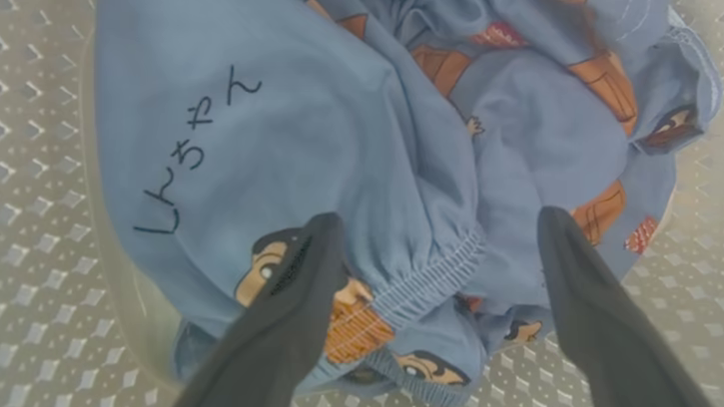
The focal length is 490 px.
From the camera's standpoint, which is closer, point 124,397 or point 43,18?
point 43,18

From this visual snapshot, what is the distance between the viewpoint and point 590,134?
0.137 metres

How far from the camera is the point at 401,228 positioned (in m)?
0.127

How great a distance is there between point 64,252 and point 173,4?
0.078 meters

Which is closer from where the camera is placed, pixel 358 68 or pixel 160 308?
pixel 358 68

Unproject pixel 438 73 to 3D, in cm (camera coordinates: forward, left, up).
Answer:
(13.2, -2.1, 3.6)

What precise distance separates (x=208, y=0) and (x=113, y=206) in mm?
63

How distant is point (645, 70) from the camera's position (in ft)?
0.515

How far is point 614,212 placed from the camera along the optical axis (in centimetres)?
16.4

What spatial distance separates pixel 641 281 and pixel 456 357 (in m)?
0.106

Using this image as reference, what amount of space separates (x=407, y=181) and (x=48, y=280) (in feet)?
0.339

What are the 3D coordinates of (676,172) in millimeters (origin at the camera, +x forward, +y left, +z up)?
(188, -130, 12)

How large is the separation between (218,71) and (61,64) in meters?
0.044

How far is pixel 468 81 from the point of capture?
12.8 cm

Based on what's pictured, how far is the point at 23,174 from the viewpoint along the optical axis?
140 mm

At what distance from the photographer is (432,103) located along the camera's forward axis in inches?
4.91

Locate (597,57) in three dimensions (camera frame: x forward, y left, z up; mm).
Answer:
(131, -68, 42)

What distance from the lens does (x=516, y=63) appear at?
12.7 cm

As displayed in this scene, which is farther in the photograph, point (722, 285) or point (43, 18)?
point (722, 285)

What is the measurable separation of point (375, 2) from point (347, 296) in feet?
0.256

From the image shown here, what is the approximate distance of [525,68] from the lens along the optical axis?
0.127m
